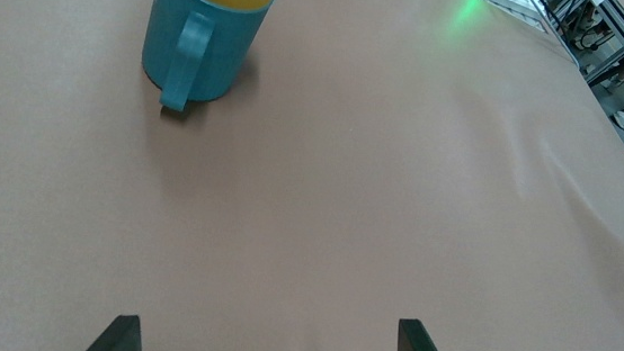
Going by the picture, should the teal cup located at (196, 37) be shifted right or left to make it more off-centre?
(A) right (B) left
(B) left

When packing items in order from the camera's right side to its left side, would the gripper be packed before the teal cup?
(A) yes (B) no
(A) yes

